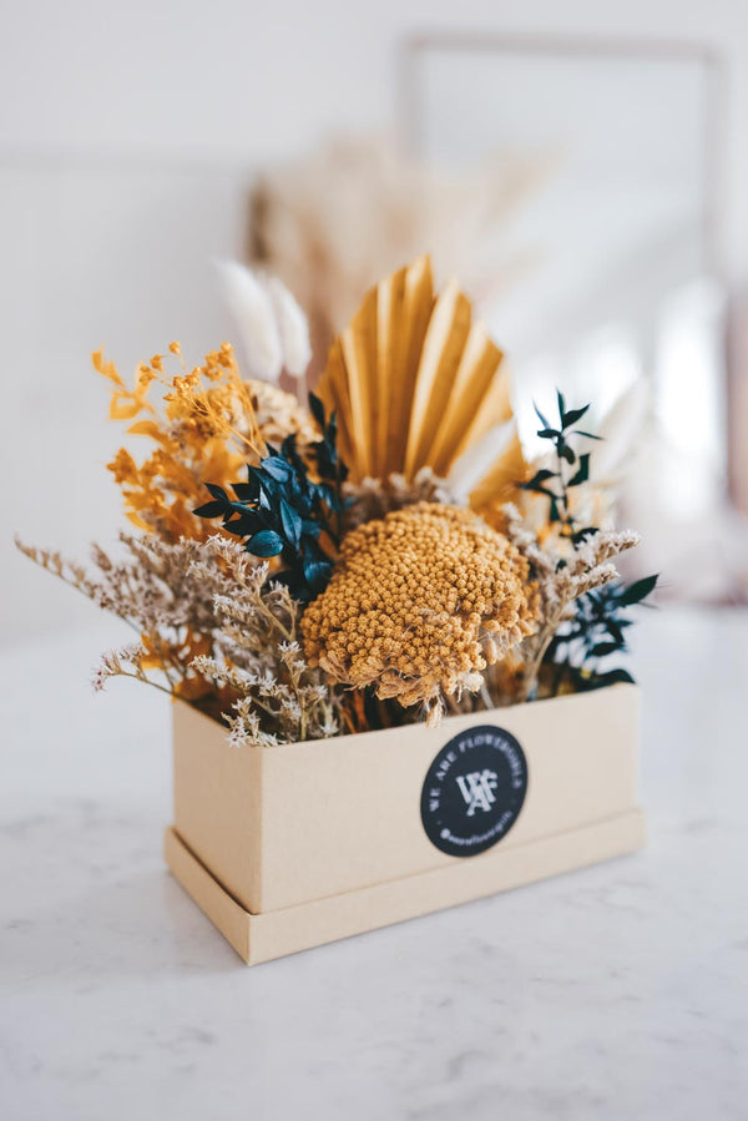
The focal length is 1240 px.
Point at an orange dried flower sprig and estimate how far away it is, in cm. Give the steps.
Position in the image: (421, 605)
Opposite edges: (307, 655), (524, 560)
Size in pixels = √((524 - 307)² + (655 - 560)²) = 237 px
Physical size ≈ 10.5 cm
Depth = focal length × physical size / size in pixels = 1240 × 10.5 / 237 = 54.9 cm
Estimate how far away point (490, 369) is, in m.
0.658
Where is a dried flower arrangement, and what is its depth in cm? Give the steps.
Position in the image: (357, 533)
Opposite edges: (18, 543), (636, 543)
Size in pixels = 636 - 18 = 618 px
Physical size ≈ 30.0 cm
Depth = focal length × physical size / size in pixels = 1240 × 30.0 / 618 = 60.2 cm
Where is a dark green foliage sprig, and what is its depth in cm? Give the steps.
Position in the image: (594, 605)
Opposite edges: (559, 393), (596, 687)
Size in pixels = √((596 - 559)² + (687 - 393)²) = 296 px
Physical size ≈ 15.0 cm
Depth = focal length × physical size / size in pixels = 1240 × 15.0 / 296 = 62.8 cm
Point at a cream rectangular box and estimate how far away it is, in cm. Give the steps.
Position in the image: (372, 831)
Opposite edges: (166, 857), (633, 778)
Size in pixels = √((633 - 166)² + (857 - 778)²) = 474 px
Physical size ≈ 22.4 cm
Depth = focal length × physical size / size in pixels = 1240 × 22.4 / 474 = 58.6 cm
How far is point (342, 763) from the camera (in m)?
0.567
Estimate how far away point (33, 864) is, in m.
0.661
